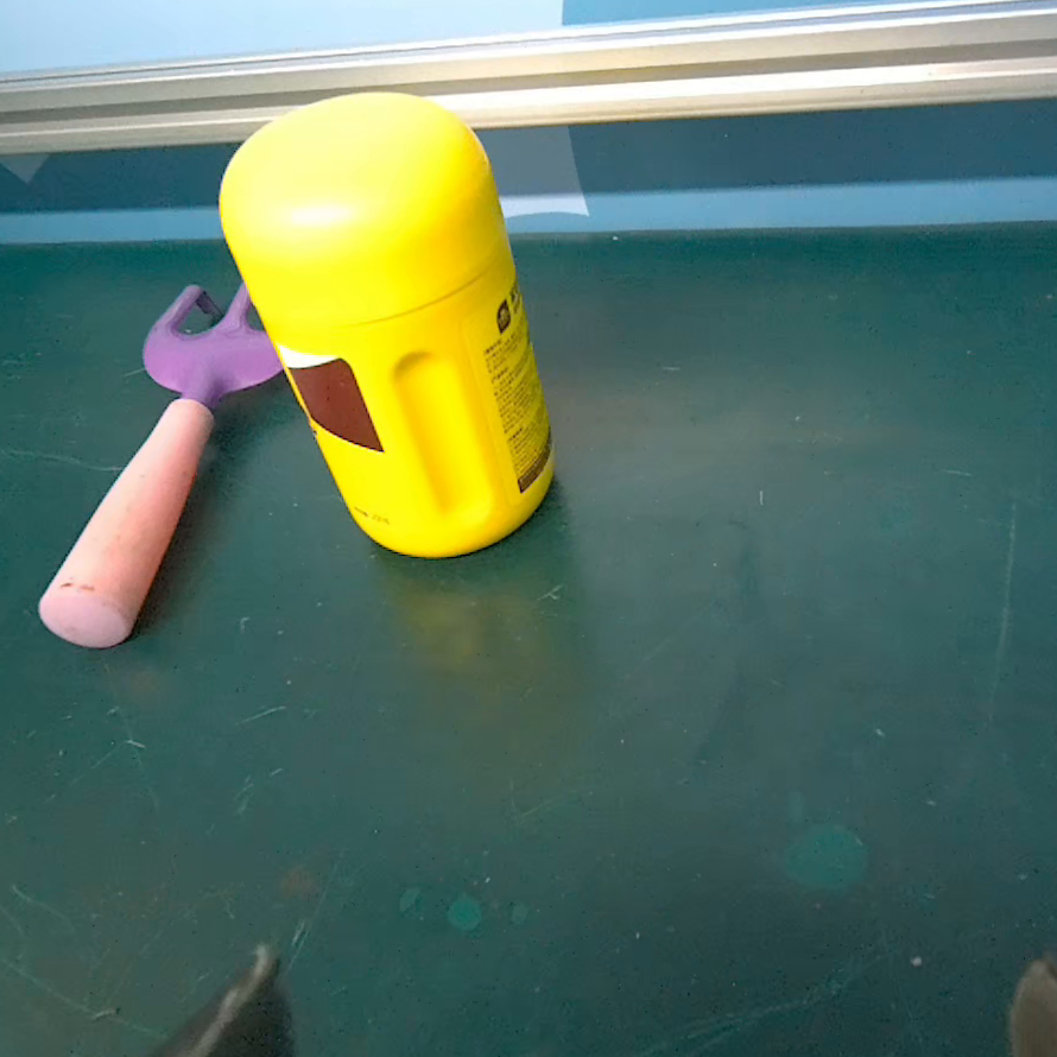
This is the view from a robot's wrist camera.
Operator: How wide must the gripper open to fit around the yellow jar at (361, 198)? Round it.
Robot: Around 7 cm, I'd say.
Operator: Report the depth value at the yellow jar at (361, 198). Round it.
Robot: 20 cm or so.
